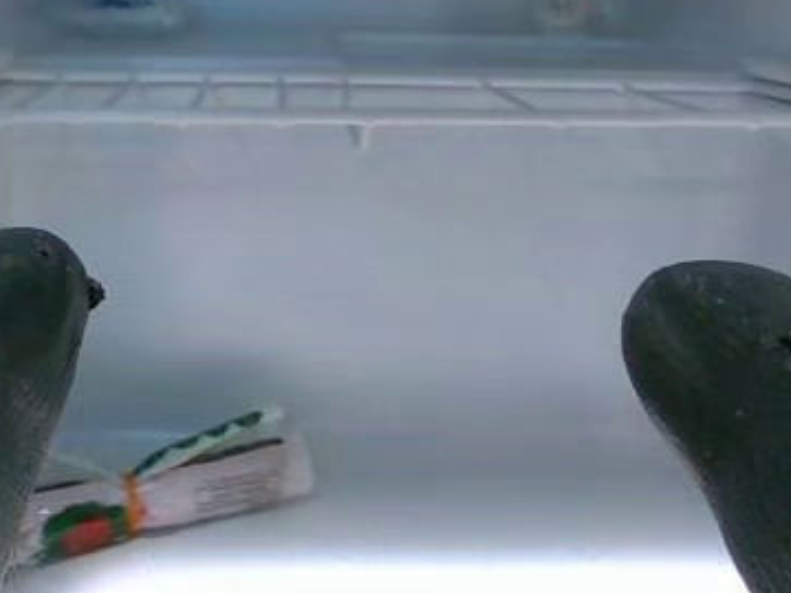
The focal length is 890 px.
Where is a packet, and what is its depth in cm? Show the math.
Pixel: (170, 488)
Opposite edges: (146, 456), (165, 531)
Size in pixels = √((165 - 146)² + (531 - 456)²) = 77 px
Physical size ≈ 3.2 cm
Depth = focal length · physical size / size in pixels = 890 · 3.2 / 77 = 37.0 cm
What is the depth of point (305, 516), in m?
0.373
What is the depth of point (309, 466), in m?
0.396
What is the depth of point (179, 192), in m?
0.383
